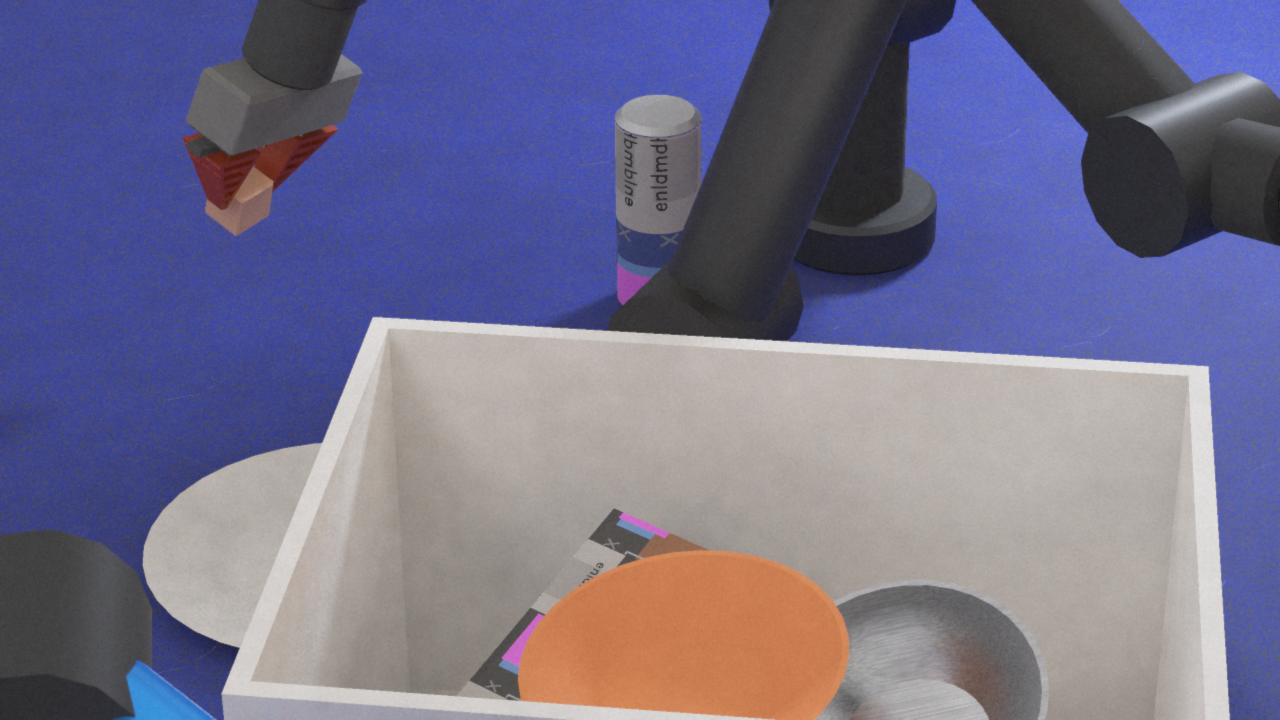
> What depth does the camera see the can near (x=653, y=184) at, in cm? Just the number.
184
> How much more depth does the surface at (x=1211, y=161) have than the surface at (x=834, y=608), in cm? Just the number.
30
> Is the surface at (x=586, y=522) more in the foreground than the surface at (x=812, y=307)?
Yep
> What depth would a depth sensor at the camera report for the surface at (x=560, y=139), in cm? Just the number.
211
> distance camera the surface at (x=455, y=697)
(Unit: cm) Just the number.
121
> I need the actual distance from the surface at (x=671, y=365) to the can near (x=653, y=184), not the on-screen one. (Unit: cm) Just the number.
41
> distance camera the surface at (x=671, y=365)
(Unit: cm) Just the number.
145
> What is the distance between the surface at (x=834, y=608) and the surface at (x=455, y=697), measured point to point, in cm? Just the number.
19
